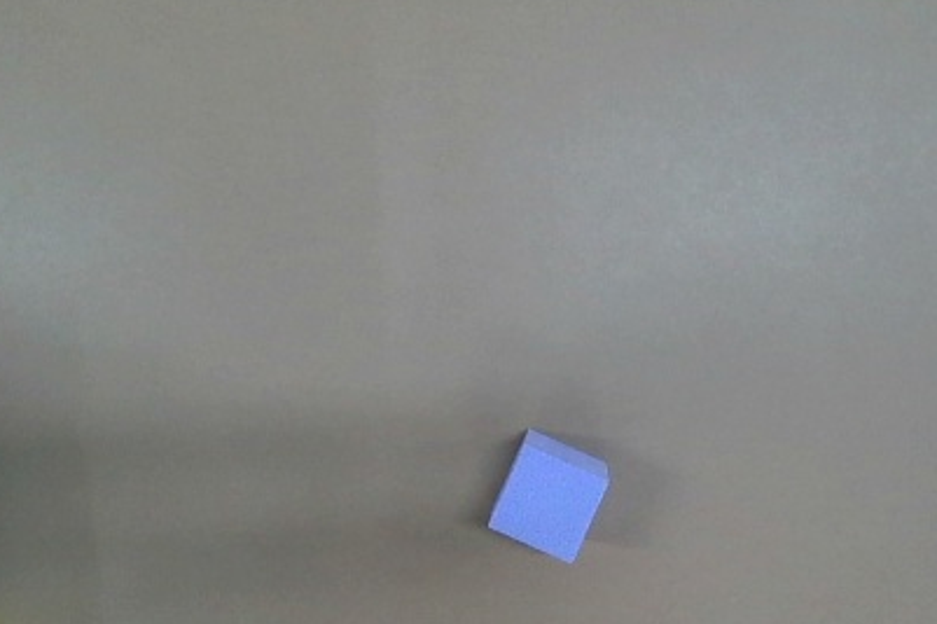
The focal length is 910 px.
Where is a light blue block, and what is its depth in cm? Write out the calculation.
Location: (552, 496)
Edge pixels: (529, 546), (572, 450)
Size in pixels = sqrt((572 - 529)^2 + (546 - 450)^2) = 105 px
Real size: about 6.8 cm
Depth = focal length * real size / size in pixels = 910 * 6.8 / 105 = 58.9 cm
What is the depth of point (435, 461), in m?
0.636
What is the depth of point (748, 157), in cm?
61.0
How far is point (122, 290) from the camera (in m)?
0.623
